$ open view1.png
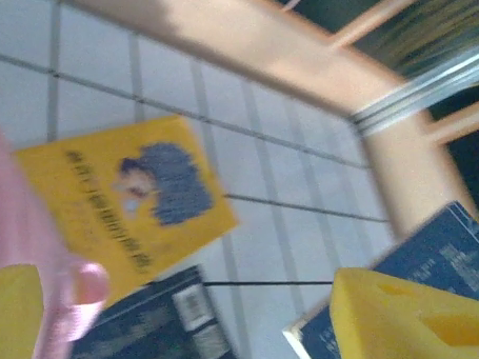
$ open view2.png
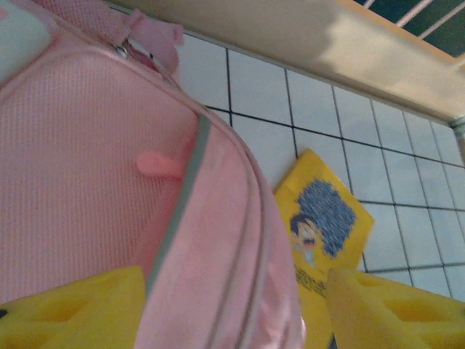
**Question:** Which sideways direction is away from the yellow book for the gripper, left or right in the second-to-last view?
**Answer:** Right

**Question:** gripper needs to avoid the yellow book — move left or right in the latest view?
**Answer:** Left

